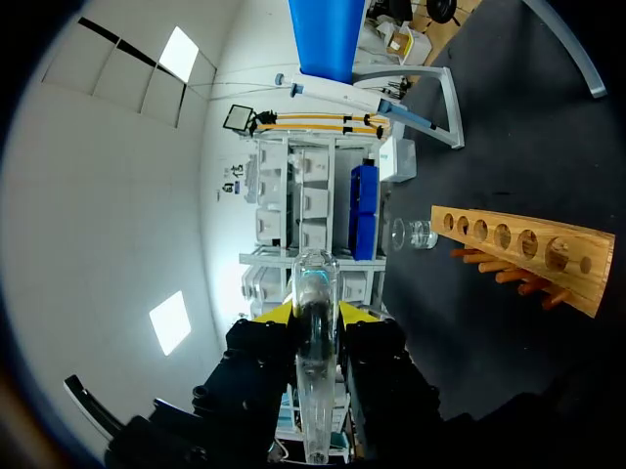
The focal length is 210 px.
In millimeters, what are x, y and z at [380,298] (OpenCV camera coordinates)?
(701, 789, 2145)

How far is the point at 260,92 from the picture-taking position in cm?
215.0

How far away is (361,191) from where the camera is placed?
1.706 meters

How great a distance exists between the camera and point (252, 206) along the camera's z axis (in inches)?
93.87

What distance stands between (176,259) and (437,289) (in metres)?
2.483

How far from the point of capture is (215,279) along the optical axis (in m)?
2.576

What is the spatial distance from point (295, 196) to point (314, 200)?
518 millimetres

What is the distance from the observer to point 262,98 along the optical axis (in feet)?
7.097

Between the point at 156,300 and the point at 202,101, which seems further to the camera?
the point at 202,101

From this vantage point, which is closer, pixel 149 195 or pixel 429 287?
pixel 429 287

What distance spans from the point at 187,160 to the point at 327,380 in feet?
8.735

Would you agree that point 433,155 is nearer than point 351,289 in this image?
Yes

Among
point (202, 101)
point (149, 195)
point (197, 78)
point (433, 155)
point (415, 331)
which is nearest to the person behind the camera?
point (433, 155)

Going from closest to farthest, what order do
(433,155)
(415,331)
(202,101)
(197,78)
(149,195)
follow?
(433,155) → (415,331) → (149,195) → (197,78) → (202,101)

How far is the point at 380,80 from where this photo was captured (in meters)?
2.063

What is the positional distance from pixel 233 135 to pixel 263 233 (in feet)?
4.579

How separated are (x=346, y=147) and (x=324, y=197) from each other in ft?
2.598

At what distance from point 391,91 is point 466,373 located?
8.951 feet

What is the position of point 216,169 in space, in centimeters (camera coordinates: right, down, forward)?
(-128.3, -74.7, 233.6)

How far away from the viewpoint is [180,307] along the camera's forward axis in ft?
6.273

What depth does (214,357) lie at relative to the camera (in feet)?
8.523

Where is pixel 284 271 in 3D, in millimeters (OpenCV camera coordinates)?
(-315, 408, 1915)

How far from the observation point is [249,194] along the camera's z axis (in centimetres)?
235.9
